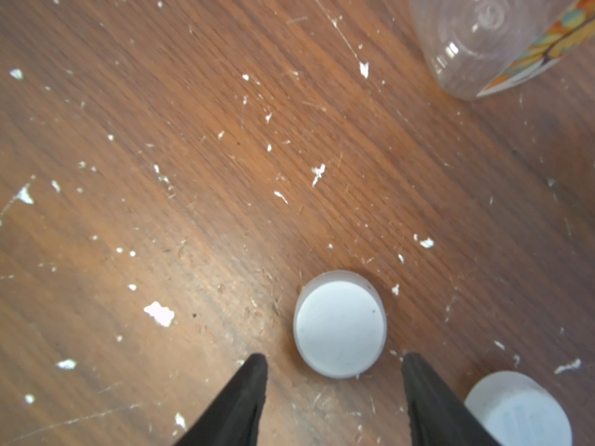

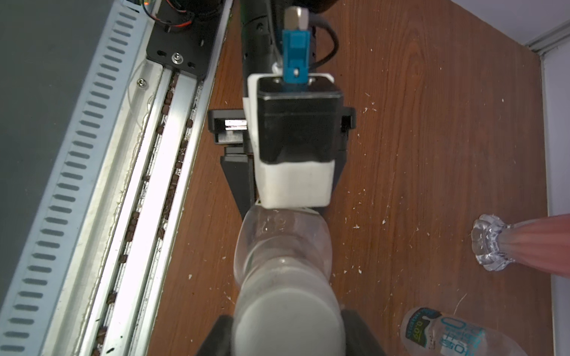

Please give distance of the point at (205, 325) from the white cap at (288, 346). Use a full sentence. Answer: The distance of the point at (205, 325) from the white cap at (288, 346) is about 25.0 centimetres.
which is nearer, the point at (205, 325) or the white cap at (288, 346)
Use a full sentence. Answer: Comparing how far the point at (205, 325) and the white cap at (288, 346) are from the camera, the nearer is the white cap at (288, 346).
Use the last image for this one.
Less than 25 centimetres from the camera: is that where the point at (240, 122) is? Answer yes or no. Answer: Yes.
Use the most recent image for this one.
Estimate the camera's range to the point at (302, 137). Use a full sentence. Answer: The image puts the point at (302, 137) at a depth of 9.8 centimetres.
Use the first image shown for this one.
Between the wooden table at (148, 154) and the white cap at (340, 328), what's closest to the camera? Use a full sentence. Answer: Of the two, the wooden table at (148, 154) and the white cap at (340, 328), the one nearest the camera is the white cap.
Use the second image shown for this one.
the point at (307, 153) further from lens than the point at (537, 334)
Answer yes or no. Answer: No.
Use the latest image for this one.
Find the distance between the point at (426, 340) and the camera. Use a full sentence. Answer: The point at (426, 340) lies at roughly 31.9 centimetres from the camera.
